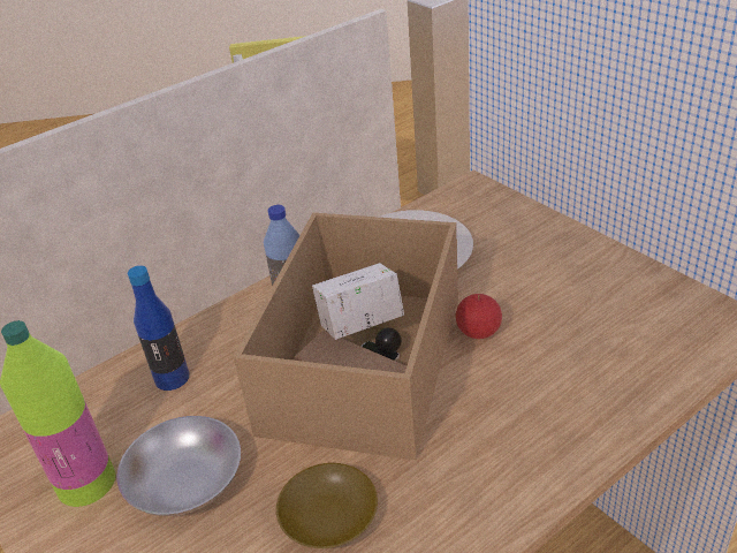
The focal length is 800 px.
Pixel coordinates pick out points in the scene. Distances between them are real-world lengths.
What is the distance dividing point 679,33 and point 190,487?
1030 mm

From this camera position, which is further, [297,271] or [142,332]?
[297,271]

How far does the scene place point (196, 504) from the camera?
115.8cm

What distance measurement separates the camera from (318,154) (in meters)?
1.93

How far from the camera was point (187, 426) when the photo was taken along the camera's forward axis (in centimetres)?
124.7

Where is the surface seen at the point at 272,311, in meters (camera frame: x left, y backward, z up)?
(0.151, -1.266, -0.055)

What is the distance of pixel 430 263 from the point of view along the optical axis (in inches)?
56.50

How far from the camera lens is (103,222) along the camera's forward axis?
1652 mm

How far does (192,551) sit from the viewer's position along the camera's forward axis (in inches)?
43.51

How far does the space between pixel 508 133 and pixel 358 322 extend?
2.040 ft

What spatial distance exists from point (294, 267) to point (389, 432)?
33.6 cm

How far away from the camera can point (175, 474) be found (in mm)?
1209

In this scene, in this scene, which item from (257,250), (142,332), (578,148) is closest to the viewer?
(142,332)

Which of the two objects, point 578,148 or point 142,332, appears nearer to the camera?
point 142,332

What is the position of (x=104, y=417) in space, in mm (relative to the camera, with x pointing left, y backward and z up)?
(434, -1321, -232)

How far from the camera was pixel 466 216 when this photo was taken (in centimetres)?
169.5

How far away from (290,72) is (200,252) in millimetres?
455

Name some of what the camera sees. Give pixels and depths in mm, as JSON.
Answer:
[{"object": "bottle", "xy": [157, 333], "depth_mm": 1282}, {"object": "ball", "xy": [388, 340], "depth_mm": 1337}, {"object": "bowl", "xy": [179, 466], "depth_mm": 1221}]
